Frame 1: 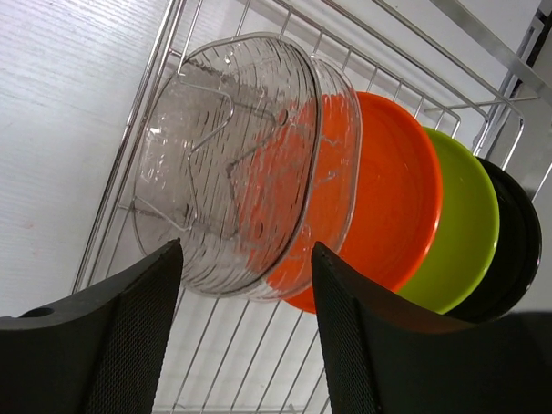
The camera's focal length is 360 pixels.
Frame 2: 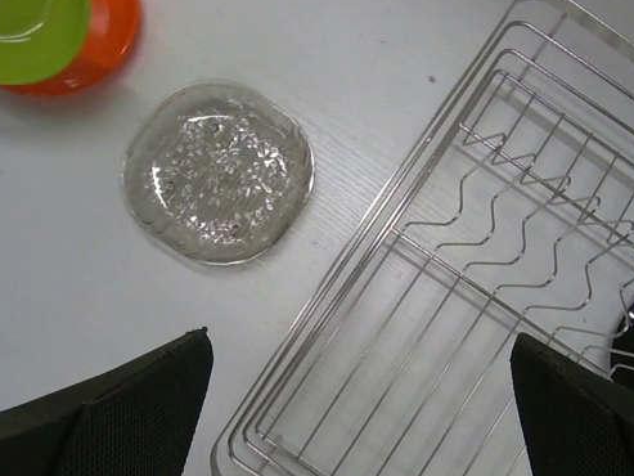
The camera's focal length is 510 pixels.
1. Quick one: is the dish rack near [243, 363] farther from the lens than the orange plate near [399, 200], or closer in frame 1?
Farther
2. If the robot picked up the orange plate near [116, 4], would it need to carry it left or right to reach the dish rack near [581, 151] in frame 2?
Right
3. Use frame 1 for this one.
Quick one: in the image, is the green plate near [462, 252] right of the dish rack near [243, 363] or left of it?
Right
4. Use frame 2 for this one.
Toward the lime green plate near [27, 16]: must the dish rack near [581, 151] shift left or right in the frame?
Left
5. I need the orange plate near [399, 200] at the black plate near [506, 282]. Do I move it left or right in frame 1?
Right
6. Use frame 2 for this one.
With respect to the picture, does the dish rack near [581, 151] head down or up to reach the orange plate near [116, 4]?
Up
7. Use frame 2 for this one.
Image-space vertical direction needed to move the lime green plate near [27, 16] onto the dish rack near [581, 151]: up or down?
Down
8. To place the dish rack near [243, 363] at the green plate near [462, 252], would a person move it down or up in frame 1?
Up
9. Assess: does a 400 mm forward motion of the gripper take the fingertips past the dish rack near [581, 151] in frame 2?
Yes
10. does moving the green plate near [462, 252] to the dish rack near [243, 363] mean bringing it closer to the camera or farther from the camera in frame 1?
Farther
